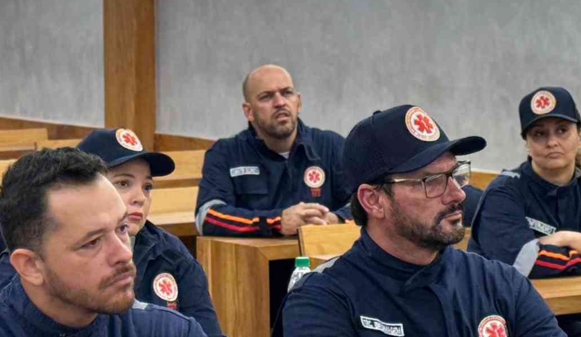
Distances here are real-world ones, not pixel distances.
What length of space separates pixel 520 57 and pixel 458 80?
54 centimetres

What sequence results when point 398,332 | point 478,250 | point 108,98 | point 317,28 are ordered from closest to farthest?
point 398,332 → point 478,250 → point 317,28 → point 108,98

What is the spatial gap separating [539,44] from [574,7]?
320 millimetres

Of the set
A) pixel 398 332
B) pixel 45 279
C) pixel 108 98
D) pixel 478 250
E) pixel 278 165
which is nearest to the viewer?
pixel 45 279

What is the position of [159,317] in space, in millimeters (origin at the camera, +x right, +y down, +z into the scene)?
(-226, 257, 2335)

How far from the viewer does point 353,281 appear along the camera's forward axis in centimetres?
269

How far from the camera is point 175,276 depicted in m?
3.59

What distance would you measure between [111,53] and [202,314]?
7.11 m

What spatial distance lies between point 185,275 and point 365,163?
0.97 meters

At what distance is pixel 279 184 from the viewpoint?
19.9ft

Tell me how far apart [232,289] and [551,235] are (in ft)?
4.81

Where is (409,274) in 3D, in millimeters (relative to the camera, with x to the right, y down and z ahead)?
(239, 213, 2694)

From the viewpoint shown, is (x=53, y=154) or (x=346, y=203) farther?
(x=346, y=203)

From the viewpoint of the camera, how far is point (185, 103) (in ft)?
33.1

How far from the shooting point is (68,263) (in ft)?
7.15

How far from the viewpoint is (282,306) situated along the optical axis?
273 centimetres

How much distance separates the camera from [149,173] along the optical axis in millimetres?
3498

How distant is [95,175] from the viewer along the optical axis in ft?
7.35

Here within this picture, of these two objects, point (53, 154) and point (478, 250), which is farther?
point (478, 250)

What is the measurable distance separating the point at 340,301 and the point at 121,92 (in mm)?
7902

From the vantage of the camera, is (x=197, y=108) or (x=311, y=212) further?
(x=197, y=108)

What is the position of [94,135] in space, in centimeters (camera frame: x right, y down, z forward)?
(-51, -9, 356)

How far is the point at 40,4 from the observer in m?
11.5
